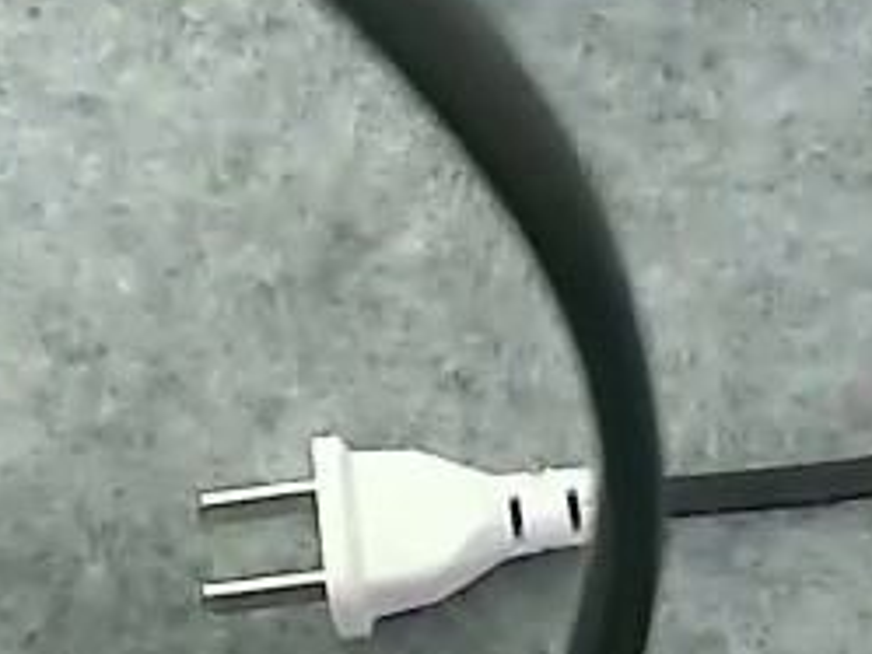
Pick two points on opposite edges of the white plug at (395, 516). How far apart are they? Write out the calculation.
Real span: about 2.3 cm
Opposite edges: (383, 618), (404, 452)
Apparent span = sqrt((404 - 383)^2 + (618 - 452)^2) = 167 px
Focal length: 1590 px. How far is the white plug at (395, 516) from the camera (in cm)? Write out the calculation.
Distance from the camera = focal length * real span / apparent span = 1590 * 2.3 / 167 = 21.9 cm
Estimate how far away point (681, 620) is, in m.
0.218
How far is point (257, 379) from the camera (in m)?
0.237
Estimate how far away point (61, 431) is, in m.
0.233
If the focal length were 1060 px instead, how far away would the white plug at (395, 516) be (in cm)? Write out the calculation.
Distance from the camera = focal length * real span / apparent span = 1060 * 2.3 / 167 = 14.6 cm
